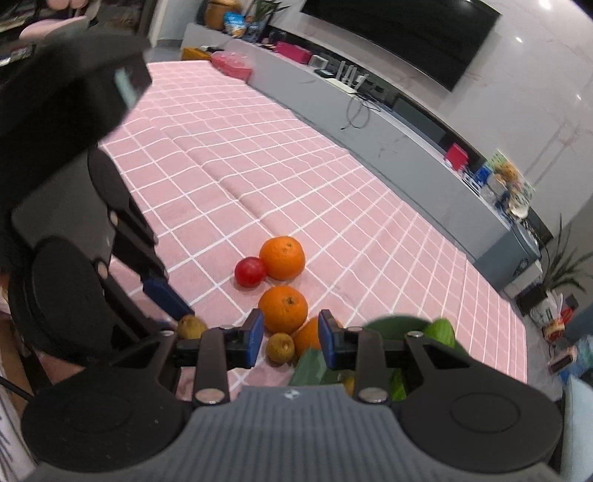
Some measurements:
I need the width of the small red fruit. Answer in inches. Answer: 1 in
Who's farther from the camera here, the small red fruit or the green bowl at [311, 370]? Answer: the small red fruit
